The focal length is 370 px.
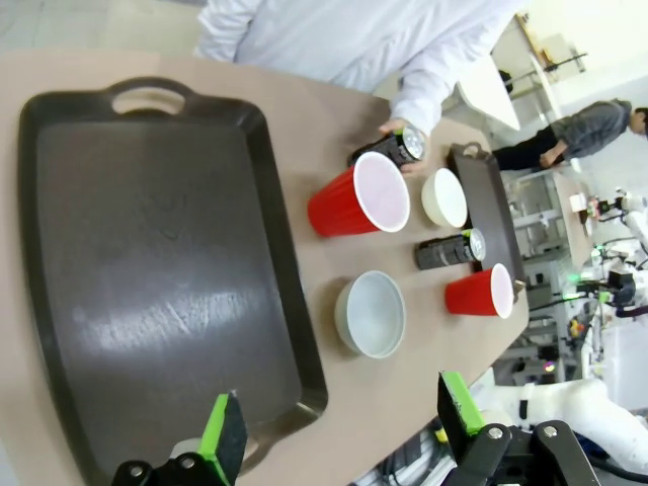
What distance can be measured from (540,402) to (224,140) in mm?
948

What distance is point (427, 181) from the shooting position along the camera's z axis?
0.65 metres

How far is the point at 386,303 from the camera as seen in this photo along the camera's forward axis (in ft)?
1.65

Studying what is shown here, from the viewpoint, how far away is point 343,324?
45.0 cm

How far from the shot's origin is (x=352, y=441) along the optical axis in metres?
0.45

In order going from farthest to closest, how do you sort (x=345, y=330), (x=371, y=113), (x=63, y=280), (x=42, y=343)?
(x=371, y=113)
(x=345, y=330)
(x=63, y=280)
(x=42, y=343)

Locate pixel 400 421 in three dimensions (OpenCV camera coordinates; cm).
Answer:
(11.9, 26.8, 51.9)

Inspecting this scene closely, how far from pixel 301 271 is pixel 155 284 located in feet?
0.53

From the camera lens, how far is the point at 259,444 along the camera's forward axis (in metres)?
0.34

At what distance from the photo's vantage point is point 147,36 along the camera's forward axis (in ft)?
3.77

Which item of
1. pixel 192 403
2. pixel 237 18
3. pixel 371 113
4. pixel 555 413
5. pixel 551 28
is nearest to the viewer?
pixel 192 403

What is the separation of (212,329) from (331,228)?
192mm

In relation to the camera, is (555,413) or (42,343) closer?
(42,343)

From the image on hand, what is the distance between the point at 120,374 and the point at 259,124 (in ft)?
1.04

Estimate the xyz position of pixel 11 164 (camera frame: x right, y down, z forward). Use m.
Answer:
(-0.288, -0.078, 0.245)

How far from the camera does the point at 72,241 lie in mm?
279

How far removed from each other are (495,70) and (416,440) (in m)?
1.61

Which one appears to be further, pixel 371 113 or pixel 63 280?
pixel 371 113

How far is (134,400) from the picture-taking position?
0.29 m

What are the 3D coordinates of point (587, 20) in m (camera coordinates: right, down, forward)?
(3.282, -2.833, 3.045)

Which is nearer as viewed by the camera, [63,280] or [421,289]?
[63,280]

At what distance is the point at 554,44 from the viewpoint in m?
3.50

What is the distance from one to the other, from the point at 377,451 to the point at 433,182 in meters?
0.45
